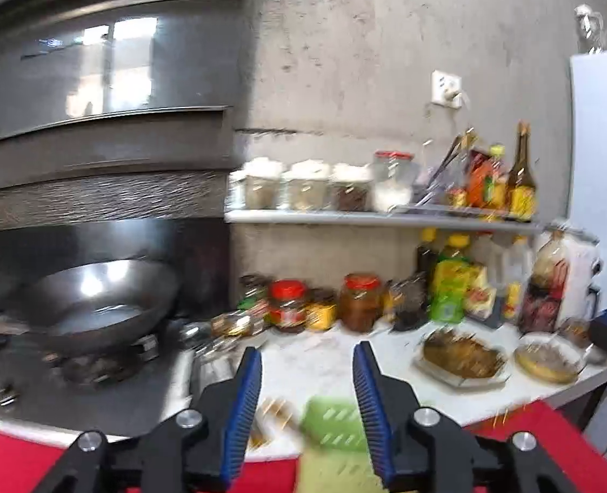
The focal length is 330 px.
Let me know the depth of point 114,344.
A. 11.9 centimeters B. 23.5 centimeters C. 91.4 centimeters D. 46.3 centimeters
D

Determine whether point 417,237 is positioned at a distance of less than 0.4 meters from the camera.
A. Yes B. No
B

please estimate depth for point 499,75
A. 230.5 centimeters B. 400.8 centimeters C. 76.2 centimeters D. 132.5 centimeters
C

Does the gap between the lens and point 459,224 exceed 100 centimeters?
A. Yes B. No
B

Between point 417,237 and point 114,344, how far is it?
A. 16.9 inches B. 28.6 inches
B

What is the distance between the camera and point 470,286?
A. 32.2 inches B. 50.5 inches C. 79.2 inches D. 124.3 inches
A

